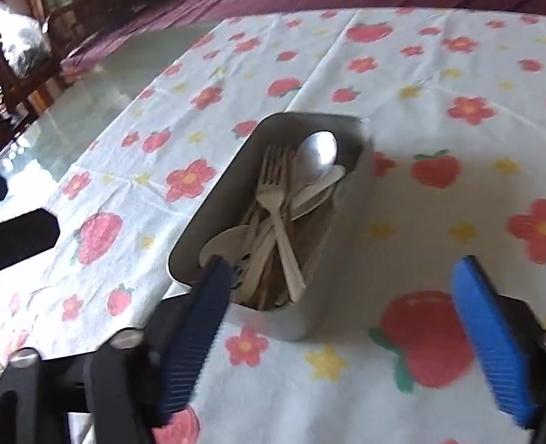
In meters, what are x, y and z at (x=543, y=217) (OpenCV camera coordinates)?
(0.233, 0.003, 0.276)

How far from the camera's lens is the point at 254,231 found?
35.3cm

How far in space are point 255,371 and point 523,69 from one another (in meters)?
0.484

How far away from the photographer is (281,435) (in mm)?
245

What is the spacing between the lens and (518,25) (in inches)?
18.79

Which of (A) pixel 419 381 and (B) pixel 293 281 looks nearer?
(A) pixel 419 381

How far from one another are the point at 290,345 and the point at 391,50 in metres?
0.448

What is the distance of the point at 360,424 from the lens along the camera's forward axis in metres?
0.234

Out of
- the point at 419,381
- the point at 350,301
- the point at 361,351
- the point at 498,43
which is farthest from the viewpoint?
the point at 498,43

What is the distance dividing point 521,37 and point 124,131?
2.157ft

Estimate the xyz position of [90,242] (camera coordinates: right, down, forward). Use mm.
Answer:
(-226, 31, 437)

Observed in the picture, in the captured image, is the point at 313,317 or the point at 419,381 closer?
the point at 419,381

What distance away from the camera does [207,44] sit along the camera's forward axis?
0.733 m

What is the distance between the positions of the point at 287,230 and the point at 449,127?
216 millimetres

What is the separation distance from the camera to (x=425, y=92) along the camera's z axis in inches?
16.86

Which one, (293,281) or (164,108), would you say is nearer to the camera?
(293,281)

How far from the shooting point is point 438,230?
1.011 ft

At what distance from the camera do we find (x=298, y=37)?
0.628 meters

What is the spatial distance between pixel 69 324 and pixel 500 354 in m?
0.406

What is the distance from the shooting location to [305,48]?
59.0cm

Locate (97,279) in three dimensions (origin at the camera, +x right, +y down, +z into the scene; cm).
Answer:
(-19.5, 6.8, 39.4)

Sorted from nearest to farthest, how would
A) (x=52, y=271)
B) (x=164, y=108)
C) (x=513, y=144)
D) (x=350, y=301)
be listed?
1. (x=350, y=301)
2. (x=513, y=144)
3. (x=52, y=271)
4. (x=164, y=108)

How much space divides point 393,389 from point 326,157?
0.669 feet
